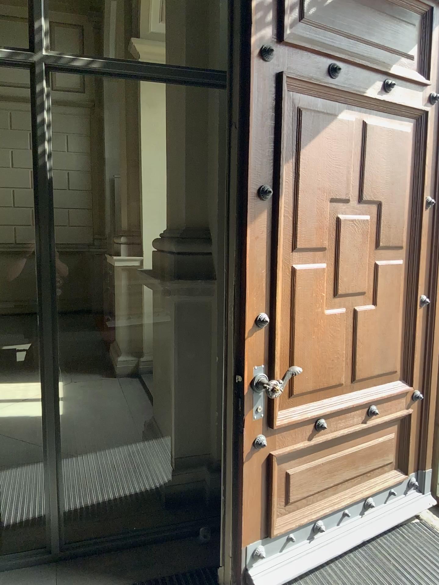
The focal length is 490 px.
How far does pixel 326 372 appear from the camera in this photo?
2.27 meters

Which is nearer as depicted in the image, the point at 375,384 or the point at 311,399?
the point at 311,399

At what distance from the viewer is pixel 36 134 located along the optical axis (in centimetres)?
216

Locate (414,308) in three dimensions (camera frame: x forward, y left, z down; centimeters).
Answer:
(257, -103, 12)

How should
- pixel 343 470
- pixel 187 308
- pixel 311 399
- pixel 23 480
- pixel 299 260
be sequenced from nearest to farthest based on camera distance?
pixel 299 260 < pixel 311 399 < pixel 343 470 < pixel 187 308 < pixel 23 480

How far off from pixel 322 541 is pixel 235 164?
1.78 m

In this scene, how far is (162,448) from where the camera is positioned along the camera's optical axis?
10.3 ft

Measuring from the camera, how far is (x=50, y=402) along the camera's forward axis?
2.27m

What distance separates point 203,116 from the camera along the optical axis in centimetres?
272

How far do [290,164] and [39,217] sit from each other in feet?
3.77

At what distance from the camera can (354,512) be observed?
2445mm

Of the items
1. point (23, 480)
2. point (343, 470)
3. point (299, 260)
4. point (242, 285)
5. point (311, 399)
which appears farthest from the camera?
point (23, 480)

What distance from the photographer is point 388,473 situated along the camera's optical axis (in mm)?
2613

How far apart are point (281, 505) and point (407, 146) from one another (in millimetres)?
1823

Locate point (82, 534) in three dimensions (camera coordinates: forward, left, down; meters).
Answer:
(2.52, 0.70, 1.29)

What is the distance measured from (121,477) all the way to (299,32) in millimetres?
2694

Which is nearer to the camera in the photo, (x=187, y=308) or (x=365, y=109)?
(x=365, y=109)

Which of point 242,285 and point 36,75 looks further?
point 36,75

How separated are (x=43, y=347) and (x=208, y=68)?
1.72 meters

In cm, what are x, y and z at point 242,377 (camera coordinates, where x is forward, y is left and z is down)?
(200, -10, 37)

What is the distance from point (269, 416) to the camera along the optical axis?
2.06 metres

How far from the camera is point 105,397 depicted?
462 cm

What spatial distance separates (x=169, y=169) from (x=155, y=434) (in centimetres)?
183
